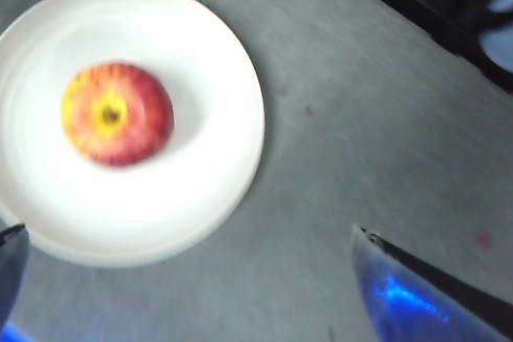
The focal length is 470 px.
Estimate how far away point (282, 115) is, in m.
0.352
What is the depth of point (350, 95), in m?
0.356
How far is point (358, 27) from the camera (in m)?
0.364
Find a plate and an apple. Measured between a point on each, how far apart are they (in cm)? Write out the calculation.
Plate: pixel (90, 213), depth ~ 32.8 cm
Apple: pixel (117, 112), depth ~ 28.2 cm
Difference in the image plane ~ 7.2 cm
Depth difference = 32.8 - 28.2 = 4.6 cm
Distance = sqrt(difference in the image plane**2 + depth difference**2) = sqrt(7.2**2 + 4.6**2) = 8.5 cm
